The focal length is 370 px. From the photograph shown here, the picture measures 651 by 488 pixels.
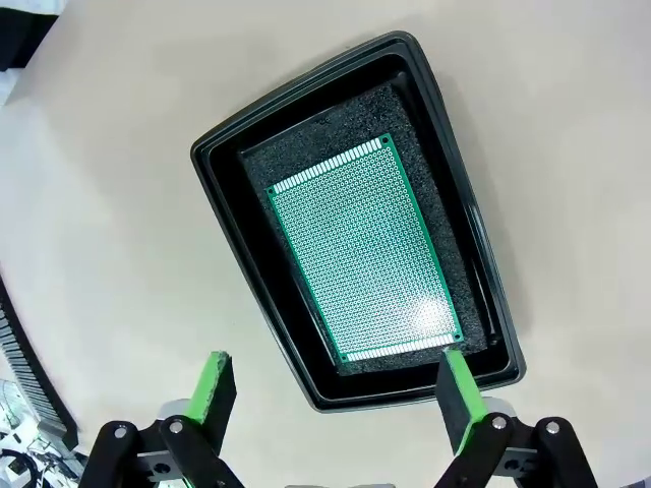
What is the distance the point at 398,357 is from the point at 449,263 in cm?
6.7

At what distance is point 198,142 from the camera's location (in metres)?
0.18

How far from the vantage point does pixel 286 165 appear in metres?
0.20

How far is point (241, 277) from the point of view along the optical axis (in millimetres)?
253

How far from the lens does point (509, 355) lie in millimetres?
173

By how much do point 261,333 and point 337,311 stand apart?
77 mm

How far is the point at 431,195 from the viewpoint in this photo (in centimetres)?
17.6

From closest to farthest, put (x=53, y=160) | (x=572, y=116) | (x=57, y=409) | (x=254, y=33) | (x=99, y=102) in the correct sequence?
(x=572, y=116) < (x=254, y=33) < (x=99, y=102) < (x=53, y=160) < (x=57, y=409)

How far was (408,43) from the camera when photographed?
0.460 ft

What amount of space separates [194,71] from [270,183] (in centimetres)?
9.8

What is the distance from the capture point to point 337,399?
8.75 inches

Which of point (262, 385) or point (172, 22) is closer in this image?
point (172, 22)

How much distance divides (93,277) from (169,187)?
0.542 feet

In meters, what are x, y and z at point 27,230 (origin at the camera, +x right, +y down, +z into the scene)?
(-0.389, -0.028, 0.364)

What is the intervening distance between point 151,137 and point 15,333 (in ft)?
1.73

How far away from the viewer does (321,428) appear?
0.28 metres

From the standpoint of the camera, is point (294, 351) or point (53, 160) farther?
point (53, 160)

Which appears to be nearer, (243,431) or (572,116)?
(572,116)

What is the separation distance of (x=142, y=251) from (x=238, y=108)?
0.15 meters

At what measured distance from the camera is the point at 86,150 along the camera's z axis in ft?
0.90

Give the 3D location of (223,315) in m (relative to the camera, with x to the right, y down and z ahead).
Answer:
(-0.079, 0.049, 0.272)

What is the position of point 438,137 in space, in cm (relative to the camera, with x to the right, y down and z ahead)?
(5.2, -5.2, 15.8)

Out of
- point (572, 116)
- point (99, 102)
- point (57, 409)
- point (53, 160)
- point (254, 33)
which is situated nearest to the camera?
point (572, 116)
